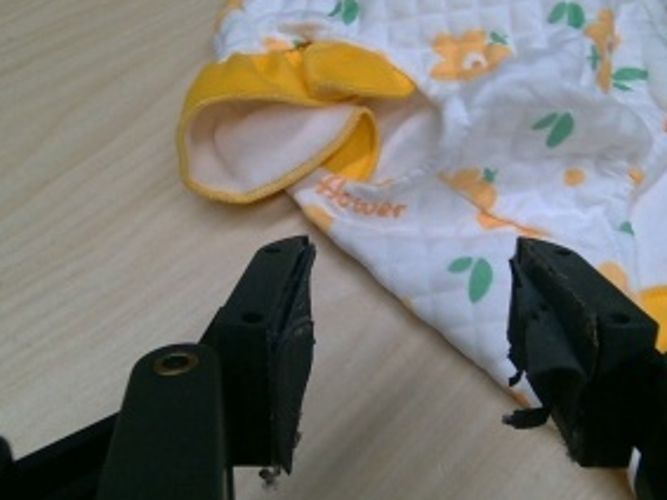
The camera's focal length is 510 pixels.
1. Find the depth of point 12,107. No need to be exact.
Point 12,107 sits about 0.20 m away.
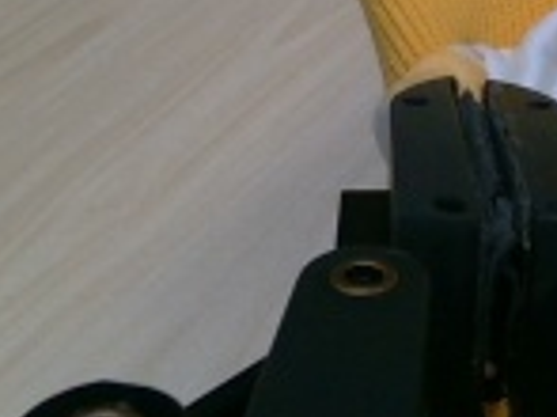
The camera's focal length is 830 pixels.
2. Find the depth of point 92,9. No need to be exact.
Point 92,9 sits about 0.31 m away.
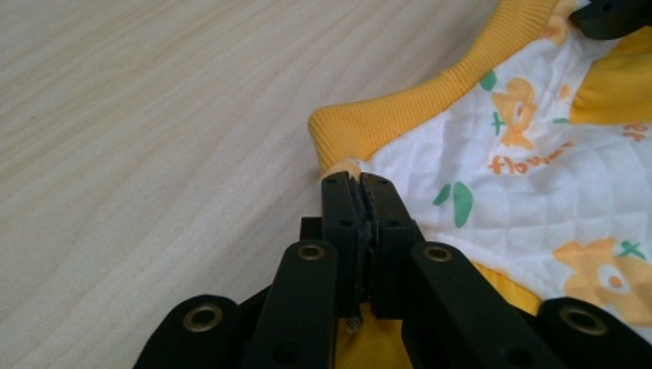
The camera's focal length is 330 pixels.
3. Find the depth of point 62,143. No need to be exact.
Point 62,143 sits about 0.14 m away.
